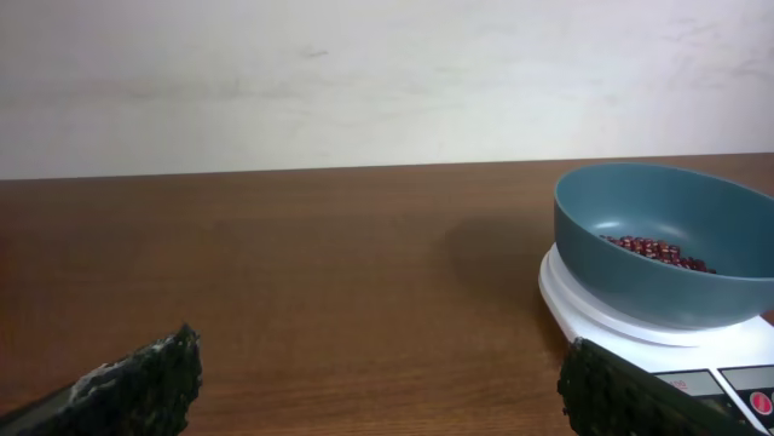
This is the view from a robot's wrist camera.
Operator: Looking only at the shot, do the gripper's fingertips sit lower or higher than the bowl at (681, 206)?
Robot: lower
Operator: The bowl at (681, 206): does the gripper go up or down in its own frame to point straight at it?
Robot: down
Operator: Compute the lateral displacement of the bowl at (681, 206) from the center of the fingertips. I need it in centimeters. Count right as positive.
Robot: 26.5
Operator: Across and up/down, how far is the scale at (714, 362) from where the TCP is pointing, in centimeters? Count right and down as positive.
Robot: (22.7, 13.6)
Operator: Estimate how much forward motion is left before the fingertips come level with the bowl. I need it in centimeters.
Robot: 25.0
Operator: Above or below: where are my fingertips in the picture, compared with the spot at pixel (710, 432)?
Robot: above
